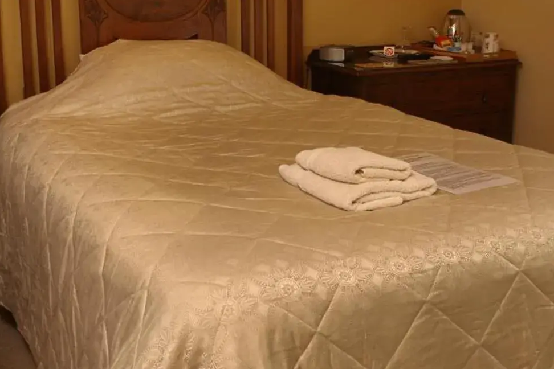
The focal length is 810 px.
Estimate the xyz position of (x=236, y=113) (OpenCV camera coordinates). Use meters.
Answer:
(-0.15, -0.26, 2.98)

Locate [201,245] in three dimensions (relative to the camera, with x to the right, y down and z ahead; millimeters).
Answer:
(-155, 123, 1656)

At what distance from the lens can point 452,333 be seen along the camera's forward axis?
1.72m

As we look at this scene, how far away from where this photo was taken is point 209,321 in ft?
4.83

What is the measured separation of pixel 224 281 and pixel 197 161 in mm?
836

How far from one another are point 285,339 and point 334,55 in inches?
91.7

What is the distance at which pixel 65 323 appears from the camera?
204cm

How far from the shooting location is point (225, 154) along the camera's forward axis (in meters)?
2.41

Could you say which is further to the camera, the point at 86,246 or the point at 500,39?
the point at 500,39

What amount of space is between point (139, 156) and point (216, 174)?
0.94ft

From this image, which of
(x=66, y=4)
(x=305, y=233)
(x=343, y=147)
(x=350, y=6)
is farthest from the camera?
(x=350, y=6)

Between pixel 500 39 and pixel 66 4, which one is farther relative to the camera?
pixel 500 39

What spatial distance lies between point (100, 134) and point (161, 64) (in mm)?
530

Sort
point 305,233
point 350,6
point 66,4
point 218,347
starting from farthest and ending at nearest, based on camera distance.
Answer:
point 350,6 → point 66,4 → point 305,233 → point 218,347

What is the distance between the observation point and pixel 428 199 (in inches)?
77.9

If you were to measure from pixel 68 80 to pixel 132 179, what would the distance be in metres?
1.10

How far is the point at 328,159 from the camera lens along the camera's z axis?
205 centimetres

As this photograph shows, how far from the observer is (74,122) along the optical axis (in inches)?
107

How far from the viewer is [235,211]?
1.87 metres

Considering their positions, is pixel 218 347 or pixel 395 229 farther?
pixel 395 229

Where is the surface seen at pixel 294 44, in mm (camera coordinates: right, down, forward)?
(78, -648, 3716)

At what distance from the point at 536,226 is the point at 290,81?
6.52 ft

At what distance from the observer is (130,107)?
287 cm
